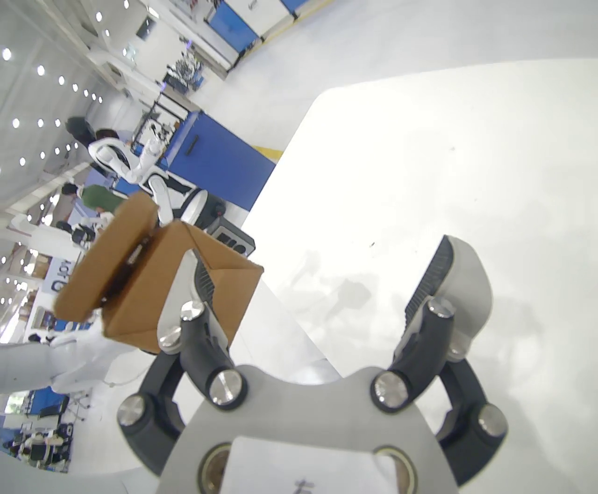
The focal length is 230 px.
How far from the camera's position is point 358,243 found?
0.423 meters

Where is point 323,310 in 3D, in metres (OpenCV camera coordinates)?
(0.036, 0.139, 0.416)

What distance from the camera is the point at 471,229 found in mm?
310

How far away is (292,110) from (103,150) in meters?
1.802

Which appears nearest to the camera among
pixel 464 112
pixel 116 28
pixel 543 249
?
pixel 543 249

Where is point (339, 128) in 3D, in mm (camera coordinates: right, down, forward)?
(95, -282, 596)

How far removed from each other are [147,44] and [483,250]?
7005mm

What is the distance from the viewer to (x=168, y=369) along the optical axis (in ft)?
0.240

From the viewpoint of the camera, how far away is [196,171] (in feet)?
4.314

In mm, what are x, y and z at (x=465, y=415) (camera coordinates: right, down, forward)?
(47, 53, 63)

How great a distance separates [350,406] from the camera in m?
0.053

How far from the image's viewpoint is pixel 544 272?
243mm

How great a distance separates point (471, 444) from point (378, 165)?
0.466 metres

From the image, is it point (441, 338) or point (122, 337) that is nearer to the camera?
point (441, 338)

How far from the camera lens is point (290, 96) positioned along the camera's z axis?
8.510ft

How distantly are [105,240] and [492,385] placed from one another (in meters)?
0.373

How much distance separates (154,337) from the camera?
5.32 inches

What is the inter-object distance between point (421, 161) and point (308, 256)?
0.921 ft

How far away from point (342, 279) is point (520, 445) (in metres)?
0.291

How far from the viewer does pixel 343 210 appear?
0.478m

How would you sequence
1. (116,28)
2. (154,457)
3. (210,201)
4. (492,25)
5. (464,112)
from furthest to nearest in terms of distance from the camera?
(116,28) → (210,201) → (492,25) → (464,112) → (154,457)

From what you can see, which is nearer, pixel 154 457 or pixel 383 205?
pixel 154 457

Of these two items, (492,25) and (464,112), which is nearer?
(464,112)
